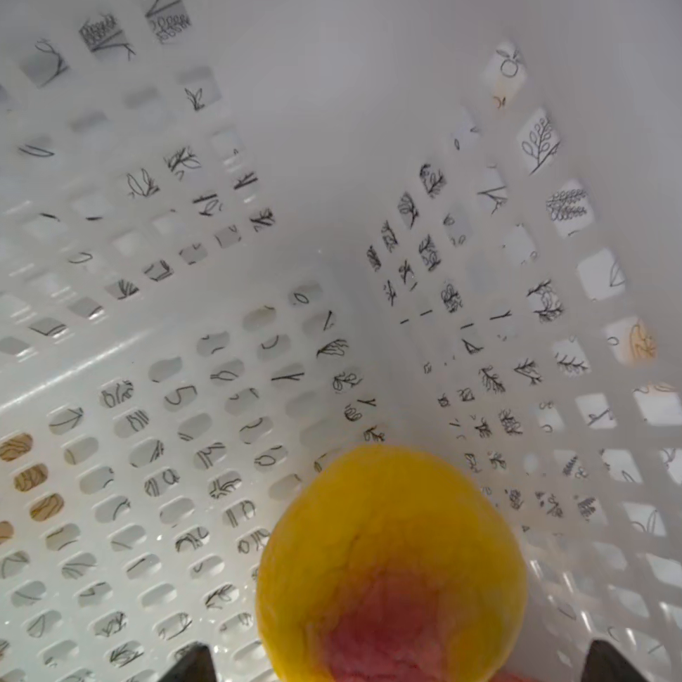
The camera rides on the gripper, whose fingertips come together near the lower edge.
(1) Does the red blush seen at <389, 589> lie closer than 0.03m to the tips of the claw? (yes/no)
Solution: Yes.
